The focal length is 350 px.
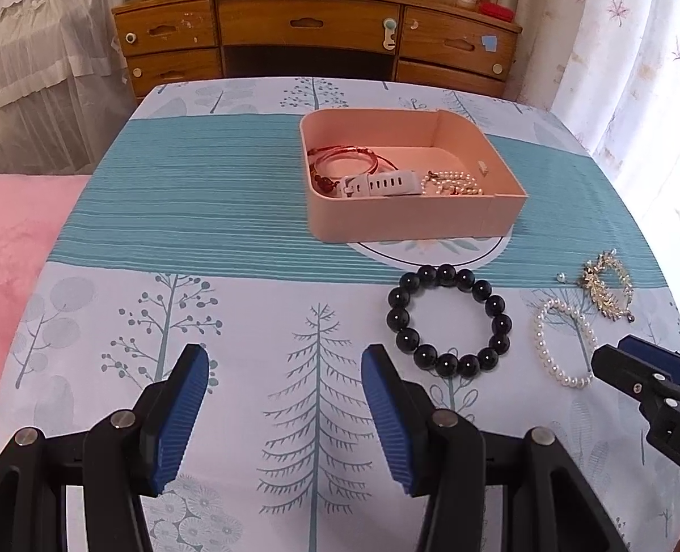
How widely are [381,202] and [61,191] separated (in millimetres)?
546

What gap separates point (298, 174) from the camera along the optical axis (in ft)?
1.009

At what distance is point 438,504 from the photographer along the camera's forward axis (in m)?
0.054

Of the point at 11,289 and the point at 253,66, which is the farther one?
the point at 253,66

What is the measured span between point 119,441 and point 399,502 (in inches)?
6.35

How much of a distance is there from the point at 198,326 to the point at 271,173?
0.528ft

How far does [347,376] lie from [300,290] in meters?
0.068

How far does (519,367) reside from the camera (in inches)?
8.62

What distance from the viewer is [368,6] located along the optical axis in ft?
2.277

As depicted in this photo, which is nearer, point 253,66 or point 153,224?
point 153,224

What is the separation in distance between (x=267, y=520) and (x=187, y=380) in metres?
0.119

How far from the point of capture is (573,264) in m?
0.281

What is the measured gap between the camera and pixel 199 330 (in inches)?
8.33

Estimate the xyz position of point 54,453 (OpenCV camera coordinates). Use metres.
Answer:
(-0.067, 0.046, 0.055)

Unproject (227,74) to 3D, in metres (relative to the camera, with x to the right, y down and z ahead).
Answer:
(-0.315, -0.595, 0.866)

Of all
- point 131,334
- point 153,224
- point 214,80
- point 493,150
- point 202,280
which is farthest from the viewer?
point 214,80

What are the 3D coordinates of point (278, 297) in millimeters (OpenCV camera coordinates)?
(-42, 14, 233)

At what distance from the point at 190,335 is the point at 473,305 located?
0.199 m

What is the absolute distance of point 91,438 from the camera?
0.059 metres

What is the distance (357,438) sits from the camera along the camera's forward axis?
185 mm

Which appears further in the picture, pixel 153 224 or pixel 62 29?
pixel 62 29

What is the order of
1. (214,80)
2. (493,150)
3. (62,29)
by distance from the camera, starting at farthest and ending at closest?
1. (62,29)
2. (214,80)
3. (493,150)

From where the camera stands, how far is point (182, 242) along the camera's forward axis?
9.89 inches
